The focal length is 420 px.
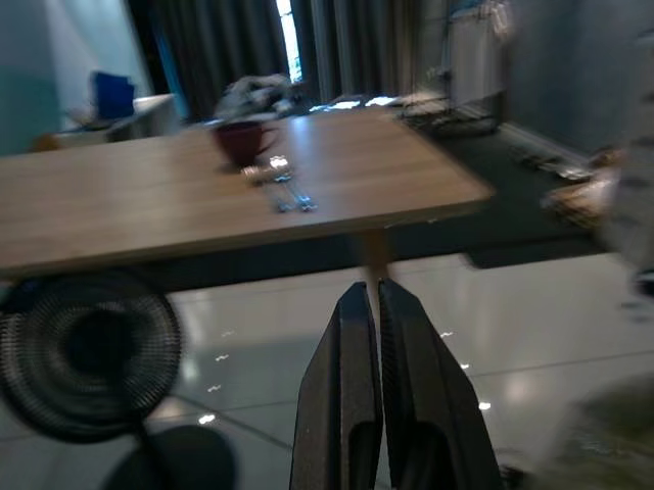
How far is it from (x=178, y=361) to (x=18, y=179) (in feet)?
1.71

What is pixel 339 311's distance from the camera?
0.09m

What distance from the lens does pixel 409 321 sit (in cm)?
8.4

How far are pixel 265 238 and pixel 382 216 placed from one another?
0.454 feet

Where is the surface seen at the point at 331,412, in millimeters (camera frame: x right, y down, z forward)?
(1, 29, 69)

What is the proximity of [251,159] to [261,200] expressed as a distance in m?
0.17

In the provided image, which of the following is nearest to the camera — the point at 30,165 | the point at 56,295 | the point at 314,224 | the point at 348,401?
the point at 348,401

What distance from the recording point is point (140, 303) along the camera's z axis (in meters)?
0.75

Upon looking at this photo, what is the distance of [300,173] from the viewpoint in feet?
2.15

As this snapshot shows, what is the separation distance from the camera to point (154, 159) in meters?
0.86

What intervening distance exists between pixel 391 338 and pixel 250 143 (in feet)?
2.12

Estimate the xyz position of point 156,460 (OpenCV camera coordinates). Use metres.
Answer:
(-0.371, 0.480, 0.897)

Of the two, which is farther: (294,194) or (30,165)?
(30,165)

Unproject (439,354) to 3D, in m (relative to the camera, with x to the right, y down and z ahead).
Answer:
(0.021, 0.022, 0.078)

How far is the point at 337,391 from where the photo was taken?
0.237ft

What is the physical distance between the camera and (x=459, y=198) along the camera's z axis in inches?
19.37

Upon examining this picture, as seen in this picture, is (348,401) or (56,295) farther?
(56,295)

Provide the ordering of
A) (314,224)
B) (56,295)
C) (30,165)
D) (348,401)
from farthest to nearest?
1. (30,165)
2. (56,295)
3. (314,224)
4. (348,401)

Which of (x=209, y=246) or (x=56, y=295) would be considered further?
(x=56, y=295)

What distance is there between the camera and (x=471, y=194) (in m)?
0.50

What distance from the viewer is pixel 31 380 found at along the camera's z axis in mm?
725

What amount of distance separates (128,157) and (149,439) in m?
0.60
